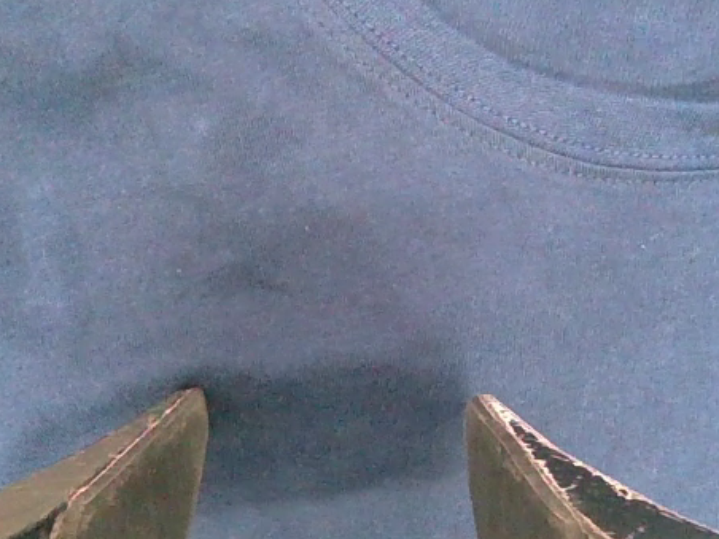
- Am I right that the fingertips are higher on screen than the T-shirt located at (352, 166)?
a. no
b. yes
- a
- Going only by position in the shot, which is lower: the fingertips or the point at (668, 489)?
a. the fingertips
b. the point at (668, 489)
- b
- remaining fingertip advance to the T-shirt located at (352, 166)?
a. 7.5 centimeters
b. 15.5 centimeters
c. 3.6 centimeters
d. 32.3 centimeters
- c
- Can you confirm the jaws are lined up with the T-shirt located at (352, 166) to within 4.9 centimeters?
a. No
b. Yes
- b
